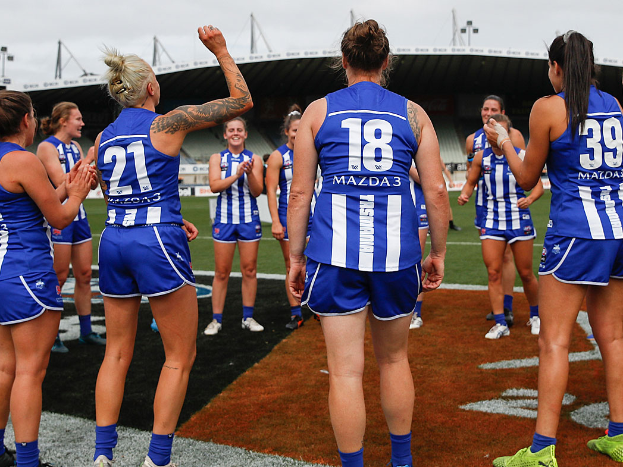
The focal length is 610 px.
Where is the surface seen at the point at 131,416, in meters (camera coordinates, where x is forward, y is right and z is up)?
(3.97, -1.17, -1.19)

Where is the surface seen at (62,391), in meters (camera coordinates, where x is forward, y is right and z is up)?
(4.49, -1.83, -1.16)

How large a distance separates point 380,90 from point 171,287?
1.38 meters

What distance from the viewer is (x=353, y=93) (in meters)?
2.67

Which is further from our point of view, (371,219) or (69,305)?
(69,305)

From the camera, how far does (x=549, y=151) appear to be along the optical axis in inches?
121

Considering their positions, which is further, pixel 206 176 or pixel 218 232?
pixel 206 176

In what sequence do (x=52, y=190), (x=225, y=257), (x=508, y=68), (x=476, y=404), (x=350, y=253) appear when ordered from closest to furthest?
(x=350, y=253) → (x=52, y=190) → (x=476, y=404) → (x=225, y=257) → (x=508, y=68)

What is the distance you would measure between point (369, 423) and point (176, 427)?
1.19 metres

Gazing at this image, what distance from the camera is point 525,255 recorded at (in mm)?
5759

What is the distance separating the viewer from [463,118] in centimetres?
4850

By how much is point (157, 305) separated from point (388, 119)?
4.80 ft

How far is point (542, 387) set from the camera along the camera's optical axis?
3.10 metres

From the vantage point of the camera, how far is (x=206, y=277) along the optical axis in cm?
944

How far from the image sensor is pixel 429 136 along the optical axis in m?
2.74

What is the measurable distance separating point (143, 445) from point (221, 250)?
2770mm

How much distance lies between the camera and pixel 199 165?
135 ft

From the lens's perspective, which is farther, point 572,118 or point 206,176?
point 206,176

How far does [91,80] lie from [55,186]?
36.8 m

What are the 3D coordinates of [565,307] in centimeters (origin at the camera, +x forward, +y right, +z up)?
(308, 128, -37)

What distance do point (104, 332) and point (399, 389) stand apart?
158 inches

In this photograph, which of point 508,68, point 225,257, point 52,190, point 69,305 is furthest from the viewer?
point 508,68

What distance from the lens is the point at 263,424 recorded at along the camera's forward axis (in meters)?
3.78
